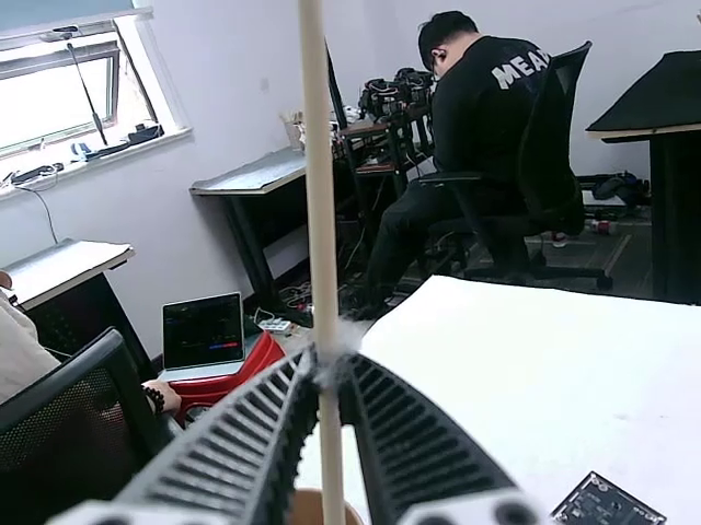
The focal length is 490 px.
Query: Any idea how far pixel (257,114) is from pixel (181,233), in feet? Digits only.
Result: 2.7
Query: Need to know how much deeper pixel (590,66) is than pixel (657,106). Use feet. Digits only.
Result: 2.9
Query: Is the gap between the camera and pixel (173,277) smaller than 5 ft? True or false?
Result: False
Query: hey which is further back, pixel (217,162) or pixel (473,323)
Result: pixel (217,162)
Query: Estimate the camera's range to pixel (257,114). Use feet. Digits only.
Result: 9.2
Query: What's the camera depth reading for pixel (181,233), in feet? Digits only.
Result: 8.3
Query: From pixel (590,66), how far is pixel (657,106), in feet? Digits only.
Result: 3.3
